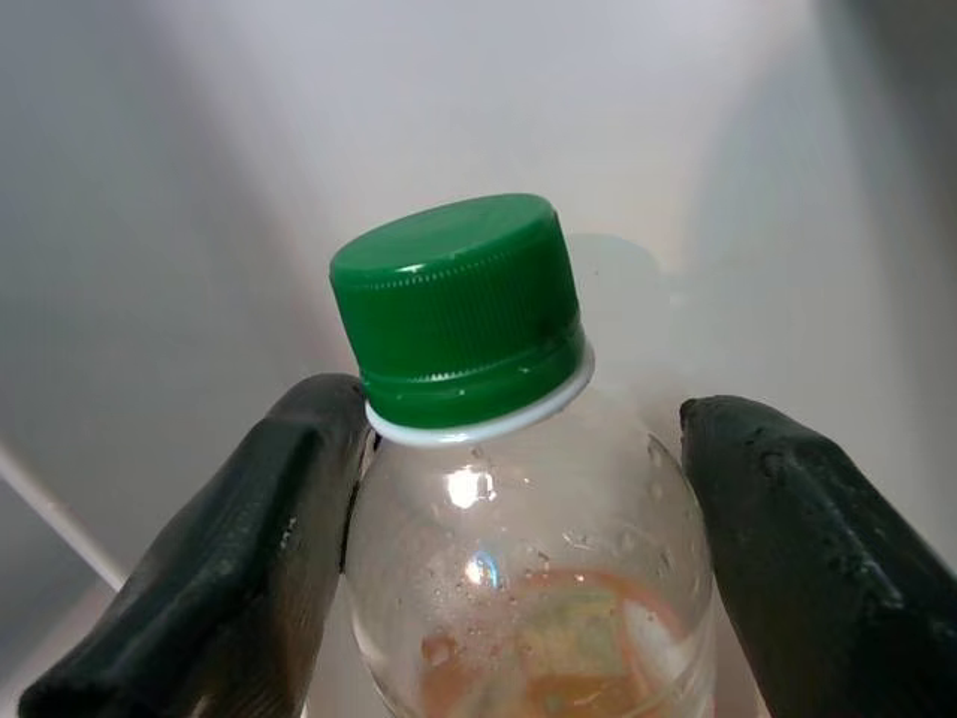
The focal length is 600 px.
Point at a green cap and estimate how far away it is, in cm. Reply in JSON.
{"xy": [456, 298], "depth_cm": 6.2}
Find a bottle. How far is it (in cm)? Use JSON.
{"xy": [530, 564], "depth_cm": 8.3}
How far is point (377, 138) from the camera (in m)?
0.110
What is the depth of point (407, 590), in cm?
8.3
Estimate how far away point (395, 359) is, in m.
0.067
